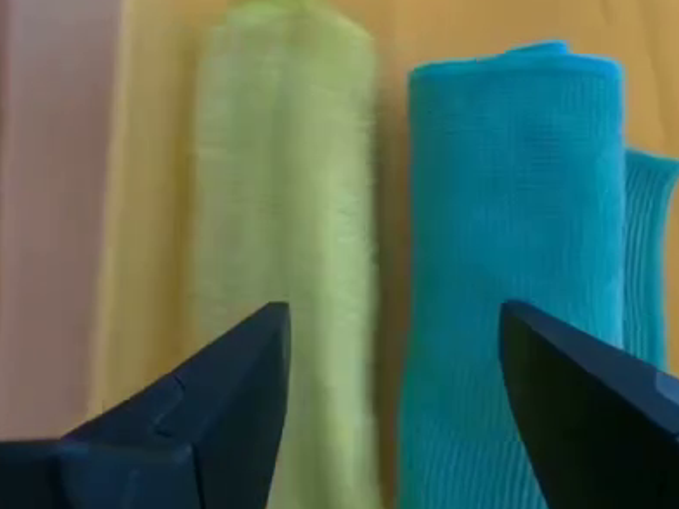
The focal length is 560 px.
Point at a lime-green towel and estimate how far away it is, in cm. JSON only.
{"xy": [286, 250], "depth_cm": 14.2}
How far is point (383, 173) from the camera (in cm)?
17.6
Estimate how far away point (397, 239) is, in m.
0.171
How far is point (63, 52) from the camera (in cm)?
18.8
